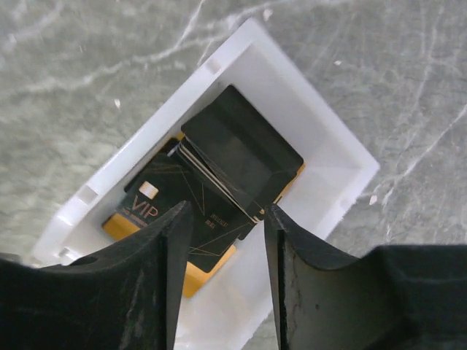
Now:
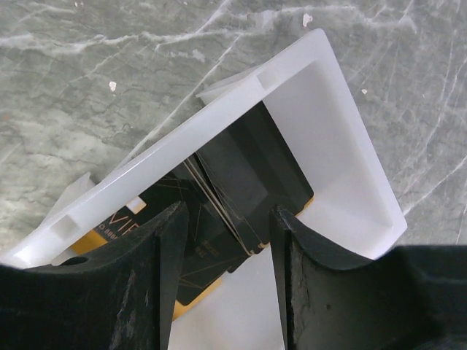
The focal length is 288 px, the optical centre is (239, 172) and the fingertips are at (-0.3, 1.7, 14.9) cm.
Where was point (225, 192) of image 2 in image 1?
[221, 170]
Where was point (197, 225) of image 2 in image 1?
[203, 201]
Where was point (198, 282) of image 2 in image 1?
[214, 251]
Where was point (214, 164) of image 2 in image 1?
[205, 147]
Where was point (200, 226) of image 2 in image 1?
[205, 201]
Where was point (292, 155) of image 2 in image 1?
[274, 129]
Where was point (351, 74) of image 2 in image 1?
[321, 50]
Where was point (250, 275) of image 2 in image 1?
[259, 241]
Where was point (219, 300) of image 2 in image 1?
[236, 265]
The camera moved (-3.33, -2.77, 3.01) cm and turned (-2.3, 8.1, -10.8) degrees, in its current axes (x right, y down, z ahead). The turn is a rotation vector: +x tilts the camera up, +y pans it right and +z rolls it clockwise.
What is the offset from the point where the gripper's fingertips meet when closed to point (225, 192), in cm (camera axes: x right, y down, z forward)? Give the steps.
In image 1: (221, 170)
Lens distortion: small
With the camera's turn undone = (221, 170) rotated by (2.3, -8.1, 10.8) degrees = (181, 151)
Disparity in x = 181 - 225 = -44 px
Pixels from centre = 181 - 239 = -58 px
Depth = (focal length × move right - pixels from centre × move ahead) / disparity = (288 × (-3.33) - (-58) × 3.01) / (-44) = (-959.04 - (-174.58)) / (-44) = -784.46 / (-44) = 17.8 cm
Right of the camera = (x - centre x) × depth / focal length = (225 - 239) × 17.8 / 288 = -0.9 cm
Down from the camera = (y - centre y) × depth / focal length = (192 - 172) × 17.8 / 288 = 1.2 cm
From the fingertips = (right, down, depth) - fingertips = (-0.9, 1.2, 17.8) - (-0.3, 1.7, 14.9) = (-0.6, -0.5, 2.9) cm
Between the fingers? no
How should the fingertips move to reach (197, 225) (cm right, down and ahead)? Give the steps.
In image 1: (203, 201)
Lens distortion: small
With the camera's turn undone = (203, 201) rotated by (2.3, -8.1, 10.8) degrees = (157, 179)
Disparity in y = 179 - 225 = -46 px
Pixels from centre = 179 - 172 = 7 px
Depth = (focal length × move down - pixels from centre × move ahead) / disparity = (288 × (-2.77) - 7 × 3.01) / (-46) = (-797.76 - 21.07) / (-46) = -818.83 / (-46) = 17.8 cm
Right of the camera = (x - centre x) × depth / focal length = (197 - 239) × 17.8 / 288 = -2.6 cm
Down from the camera = (y - centre y) × depth / focal length = (225 - 172) × 17.8 / 288 = 3.3 cm
From the fingertips = (right, down, depth) - fingertips = (-2.6, 3.3, 17.8) - (-0.3, 1.7, 14.9) = (-2.3, 1.6, 2.9) cm
Between the fingers? no
